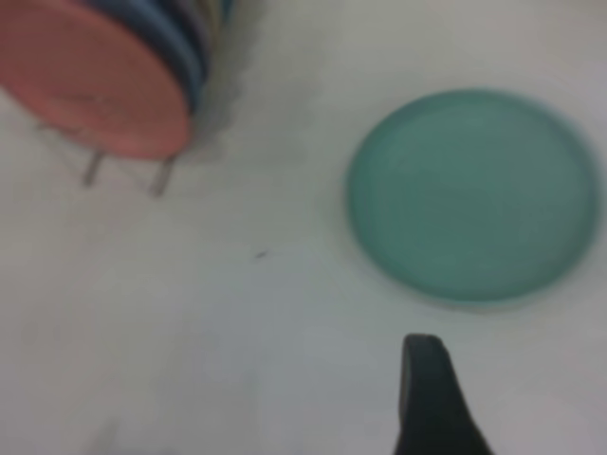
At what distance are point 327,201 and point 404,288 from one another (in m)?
0.111

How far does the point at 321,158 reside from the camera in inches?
21.65

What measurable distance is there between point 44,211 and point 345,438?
38.5cm

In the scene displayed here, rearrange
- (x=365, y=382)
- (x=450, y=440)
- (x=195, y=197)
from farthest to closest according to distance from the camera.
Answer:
(x=195, y=197)
(x=365, y=382)
(x=450, y=440)

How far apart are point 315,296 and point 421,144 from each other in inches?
6.63

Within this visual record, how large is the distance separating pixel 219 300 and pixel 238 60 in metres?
0.281

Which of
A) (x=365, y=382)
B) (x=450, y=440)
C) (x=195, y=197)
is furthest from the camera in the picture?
(x=195, y=197)

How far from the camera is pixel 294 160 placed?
1.827 ft

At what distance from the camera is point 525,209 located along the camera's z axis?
0.470 m

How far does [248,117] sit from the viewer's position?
1.952 feet

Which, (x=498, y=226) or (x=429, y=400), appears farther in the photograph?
(x=498, y=226)

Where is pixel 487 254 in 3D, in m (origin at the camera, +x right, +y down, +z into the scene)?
(0.150, 0.018, 0.461)

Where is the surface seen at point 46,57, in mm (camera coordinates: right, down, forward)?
(-216, -151, 501)

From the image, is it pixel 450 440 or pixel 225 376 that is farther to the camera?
pixel 225 376

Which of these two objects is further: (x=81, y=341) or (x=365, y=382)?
(x=81, y=341)

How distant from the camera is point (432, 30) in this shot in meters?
0.588

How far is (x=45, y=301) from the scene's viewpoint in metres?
0.549

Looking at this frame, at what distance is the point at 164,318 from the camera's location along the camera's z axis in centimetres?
51.1

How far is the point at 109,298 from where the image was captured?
53.4 cm

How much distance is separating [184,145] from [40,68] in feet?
0.458

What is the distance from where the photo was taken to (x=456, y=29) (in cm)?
58.0

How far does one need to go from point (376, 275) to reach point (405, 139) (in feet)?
0.435

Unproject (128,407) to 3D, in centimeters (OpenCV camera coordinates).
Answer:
(-14.1, 14.5, 48.2)
